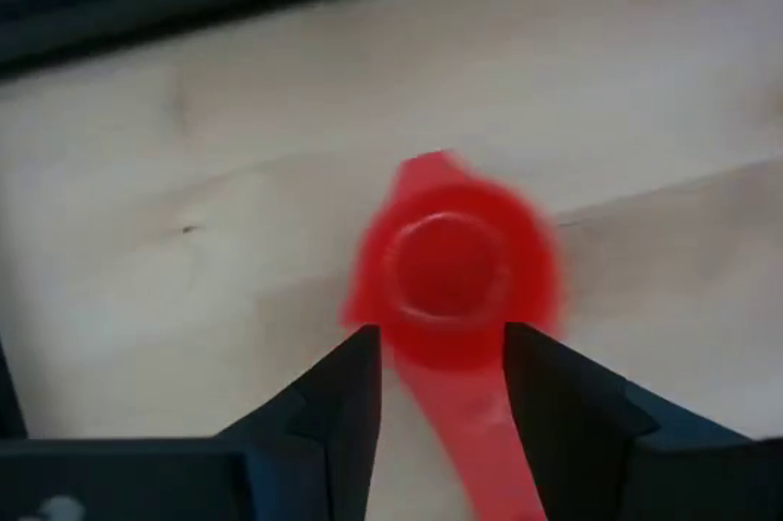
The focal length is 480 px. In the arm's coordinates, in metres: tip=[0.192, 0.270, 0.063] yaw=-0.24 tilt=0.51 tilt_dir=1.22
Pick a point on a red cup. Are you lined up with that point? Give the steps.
Red cup: at (448, 272)
Spot straight below the gripper: (423, 343)
Error right in the image ≈ 0.009 m
Error up in the image ≈ 0.022 m
Image right, in the arm's axes = (cos(yaw), sin(yaw)) = (cos(-0.24), sin(-0.24)) = (0.971, -0.238)
Image up, in the arm's axes = (-sin(yaw), cos(yaw)) = (0.238, 0.971)
Move = error right × image right + error up × image up = 0.009 × (0.971, -0.238) + 0.022 × (0.238, 0.971) = (0.014, 0.019) m
Goal = tip + move = (0.192, 0.270) + (0.014, 0.019) = (0.206, 0.289) m
Distance to move = √(0.014² + 0.019²) = 0.024 m
Lined up (within 0.02 m)? 0.024 ≥ 0.02, so no
